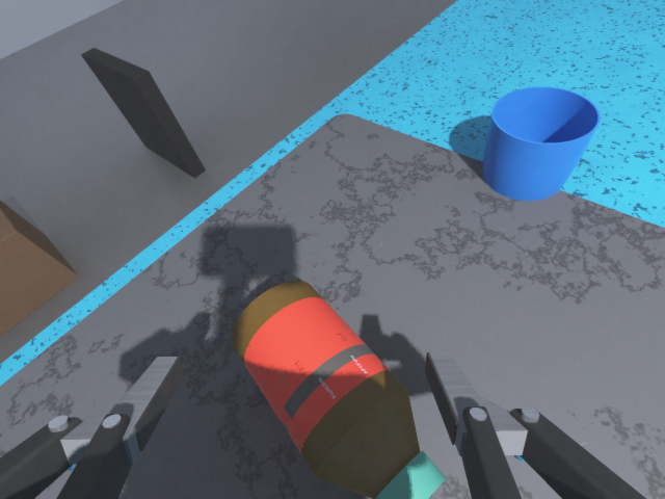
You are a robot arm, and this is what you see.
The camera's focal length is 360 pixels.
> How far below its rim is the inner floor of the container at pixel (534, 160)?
around 5 centimeters
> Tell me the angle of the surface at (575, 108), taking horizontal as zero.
around 89°
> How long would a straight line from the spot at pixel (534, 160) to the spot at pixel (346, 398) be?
around 20 centimeters
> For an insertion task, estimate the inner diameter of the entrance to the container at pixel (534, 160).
around 6 centimeters
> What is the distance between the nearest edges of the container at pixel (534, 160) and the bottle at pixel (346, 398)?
around 16 centimeters
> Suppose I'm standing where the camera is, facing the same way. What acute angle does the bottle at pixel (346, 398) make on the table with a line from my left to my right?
around 52°
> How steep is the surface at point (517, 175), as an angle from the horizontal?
around 87°
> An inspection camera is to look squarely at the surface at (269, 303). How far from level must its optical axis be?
around 88°
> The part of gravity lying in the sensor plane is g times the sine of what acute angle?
around 37°
